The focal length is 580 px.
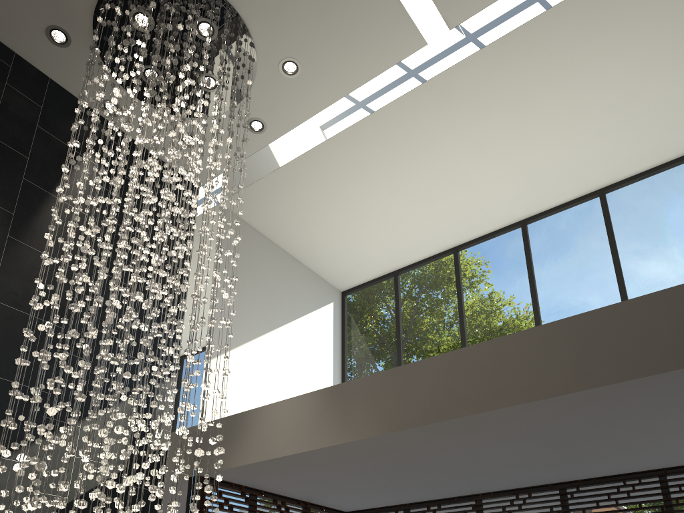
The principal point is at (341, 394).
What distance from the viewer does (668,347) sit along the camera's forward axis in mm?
3184

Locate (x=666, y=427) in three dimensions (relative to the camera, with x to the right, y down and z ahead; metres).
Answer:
(2.26, 0.22, 4.01)

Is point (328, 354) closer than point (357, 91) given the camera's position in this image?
No

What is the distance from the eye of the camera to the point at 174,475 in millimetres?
3342

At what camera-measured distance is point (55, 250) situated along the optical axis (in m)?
4.67

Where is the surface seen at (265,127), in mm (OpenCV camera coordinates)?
(-730, -2554, 5497)

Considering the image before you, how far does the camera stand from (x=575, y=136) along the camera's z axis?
5.61 m

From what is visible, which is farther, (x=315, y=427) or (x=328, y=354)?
(x=328, y=354)

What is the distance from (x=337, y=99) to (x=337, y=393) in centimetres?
275

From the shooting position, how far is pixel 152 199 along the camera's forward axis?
3609mm

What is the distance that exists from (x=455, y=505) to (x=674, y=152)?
422 cm

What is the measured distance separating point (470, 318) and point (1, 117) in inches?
194

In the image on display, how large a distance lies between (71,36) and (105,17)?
0.38 meters

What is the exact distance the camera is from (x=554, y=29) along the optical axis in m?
4.60

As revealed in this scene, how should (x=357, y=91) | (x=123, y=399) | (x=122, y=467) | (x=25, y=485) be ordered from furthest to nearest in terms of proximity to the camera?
(x=357, y=91) → (x=25, y=485) → (x=122, y=467) → (x=123, y=399)

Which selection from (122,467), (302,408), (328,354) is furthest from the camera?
(328,354)

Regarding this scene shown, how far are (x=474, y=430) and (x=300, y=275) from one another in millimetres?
4090

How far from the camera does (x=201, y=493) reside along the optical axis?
5240 millimetres

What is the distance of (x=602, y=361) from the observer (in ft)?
11.1

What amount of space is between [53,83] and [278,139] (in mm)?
2004

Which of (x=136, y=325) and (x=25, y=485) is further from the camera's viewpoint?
(x=25, y=485)

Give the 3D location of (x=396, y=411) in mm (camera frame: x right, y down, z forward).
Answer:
(392, 122, 4152)

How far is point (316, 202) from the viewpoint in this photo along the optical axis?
6.46 meters
